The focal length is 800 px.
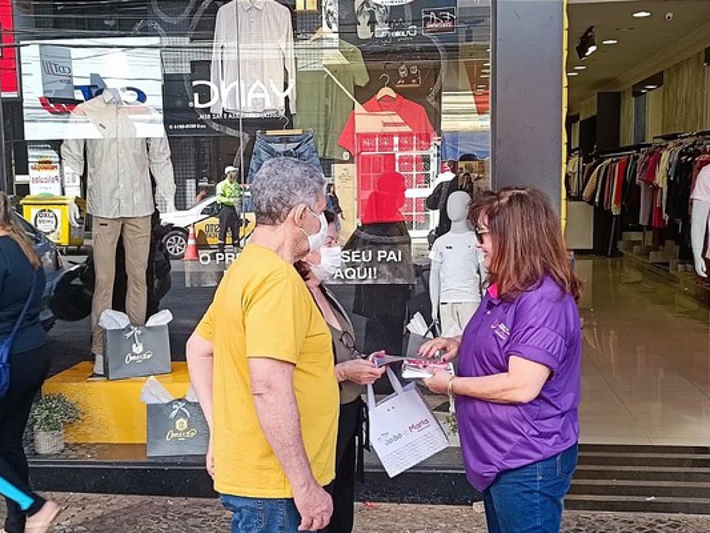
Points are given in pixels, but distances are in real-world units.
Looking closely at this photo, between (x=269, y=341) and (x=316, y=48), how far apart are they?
133 inches

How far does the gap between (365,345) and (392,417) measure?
2.06 m

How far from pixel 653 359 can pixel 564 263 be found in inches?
173

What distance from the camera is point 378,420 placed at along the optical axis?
2.44 meters

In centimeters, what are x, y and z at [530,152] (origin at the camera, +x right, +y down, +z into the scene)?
(77, -50, 349)

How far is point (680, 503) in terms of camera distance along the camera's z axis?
11.8 ft

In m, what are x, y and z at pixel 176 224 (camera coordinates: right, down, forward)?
(-1.09, -0.26, 4.89)

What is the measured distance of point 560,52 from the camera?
11.2 ft

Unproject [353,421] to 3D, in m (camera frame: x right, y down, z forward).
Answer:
(0.00, 0.49, 2.51)

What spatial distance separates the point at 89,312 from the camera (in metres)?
4.76

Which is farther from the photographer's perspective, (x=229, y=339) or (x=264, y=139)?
(x=264, y=139)

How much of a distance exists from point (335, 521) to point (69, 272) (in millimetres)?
2902

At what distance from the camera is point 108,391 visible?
4.22 m

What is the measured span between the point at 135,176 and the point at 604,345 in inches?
156

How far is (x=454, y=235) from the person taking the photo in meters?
4.27

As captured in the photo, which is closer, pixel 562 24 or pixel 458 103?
pixel 562 24

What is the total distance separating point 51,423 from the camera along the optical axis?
4.05m

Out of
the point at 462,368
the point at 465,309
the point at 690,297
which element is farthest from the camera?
the point at 690,297

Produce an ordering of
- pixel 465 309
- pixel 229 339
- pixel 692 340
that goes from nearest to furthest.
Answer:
pixel 229 339
pixel 465 309
pixel 692 340

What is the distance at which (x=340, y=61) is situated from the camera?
188 inches

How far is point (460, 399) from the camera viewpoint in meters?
2.20

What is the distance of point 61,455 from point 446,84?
285 cm

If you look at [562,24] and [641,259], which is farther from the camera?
[641,259]
